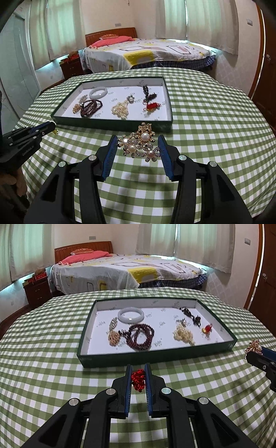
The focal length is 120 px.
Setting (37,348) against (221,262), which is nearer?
(37,348)

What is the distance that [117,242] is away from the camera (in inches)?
84.09

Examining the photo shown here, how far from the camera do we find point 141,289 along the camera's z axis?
21.16 inches

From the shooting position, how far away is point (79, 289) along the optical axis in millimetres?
969

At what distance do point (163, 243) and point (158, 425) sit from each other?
2118mm

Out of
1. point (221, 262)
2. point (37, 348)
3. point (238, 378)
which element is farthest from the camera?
point (221, 262)

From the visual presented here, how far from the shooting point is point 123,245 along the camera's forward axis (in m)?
2.088

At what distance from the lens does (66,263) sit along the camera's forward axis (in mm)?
1441

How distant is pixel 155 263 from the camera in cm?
96.3

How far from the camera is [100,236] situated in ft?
6.472

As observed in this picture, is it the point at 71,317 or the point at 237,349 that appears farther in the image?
the point at 71,317

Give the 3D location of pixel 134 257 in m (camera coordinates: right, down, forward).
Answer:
(-0.044, -1.072, 1.414)

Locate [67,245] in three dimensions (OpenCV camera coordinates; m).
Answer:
(-1.378, -1.788, 1.588)

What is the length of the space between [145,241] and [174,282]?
4.792 feet

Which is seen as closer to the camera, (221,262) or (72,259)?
(221,262)

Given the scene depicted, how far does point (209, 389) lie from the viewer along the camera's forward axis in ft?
0.543

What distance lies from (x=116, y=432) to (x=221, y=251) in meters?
1.891

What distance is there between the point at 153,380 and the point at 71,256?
2356 millimetres

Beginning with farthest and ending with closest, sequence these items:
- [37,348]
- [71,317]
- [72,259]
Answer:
1. [72,259]
2. [71,317]
3. [37,348]

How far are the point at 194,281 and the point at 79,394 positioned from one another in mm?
1510

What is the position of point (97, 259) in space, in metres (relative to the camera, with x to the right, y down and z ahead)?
(-0.635, -1.215, 1.574)

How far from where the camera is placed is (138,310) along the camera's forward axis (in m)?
0.335

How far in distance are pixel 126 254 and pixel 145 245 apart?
615mm
